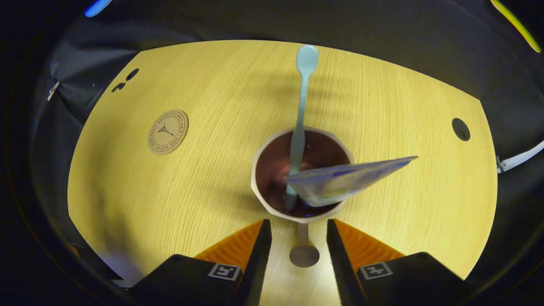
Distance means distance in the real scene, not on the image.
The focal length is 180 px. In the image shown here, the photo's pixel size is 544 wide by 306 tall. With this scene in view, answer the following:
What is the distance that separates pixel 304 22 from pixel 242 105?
214 millimetres

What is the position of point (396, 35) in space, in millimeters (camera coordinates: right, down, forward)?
(207, -231, 190)

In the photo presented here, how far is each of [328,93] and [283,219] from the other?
0.734 feet

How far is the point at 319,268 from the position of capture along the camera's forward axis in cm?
17.8

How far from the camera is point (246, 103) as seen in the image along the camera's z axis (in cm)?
28.0

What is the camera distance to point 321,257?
0.601 ft

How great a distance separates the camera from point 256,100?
279mm

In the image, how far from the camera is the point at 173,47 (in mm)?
407

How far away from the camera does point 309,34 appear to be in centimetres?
28.1

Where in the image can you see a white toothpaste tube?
[347,178]

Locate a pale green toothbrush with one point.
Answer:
(302,97)

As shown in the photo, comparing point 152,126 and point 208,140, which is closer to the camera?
point 208,140

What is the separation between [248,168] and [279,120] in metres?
0.089

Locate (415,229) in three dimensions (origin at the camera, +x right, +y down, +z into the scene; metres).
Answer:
(0.191, 0.127, 0.169)

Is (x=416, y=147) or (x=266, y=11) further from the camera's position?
(x=266, y=11)

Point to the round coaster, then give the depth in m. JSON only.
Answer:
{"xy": [168, 131], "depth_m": 0.283}

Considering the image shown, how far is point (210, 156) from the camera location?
25.4cm

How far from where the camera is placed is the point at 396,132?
8.84 inches

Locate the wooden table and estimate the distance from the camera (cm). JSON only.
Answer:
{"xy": [173, 192], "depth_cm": 24.1}

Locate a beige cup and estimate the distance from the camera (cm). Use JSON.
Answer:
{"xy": [265, 161], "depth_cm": 14.9}

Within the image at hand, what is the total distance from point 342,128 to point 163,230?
12.88 inches

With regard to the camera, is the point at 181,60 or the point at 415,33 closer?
the point at 415,33
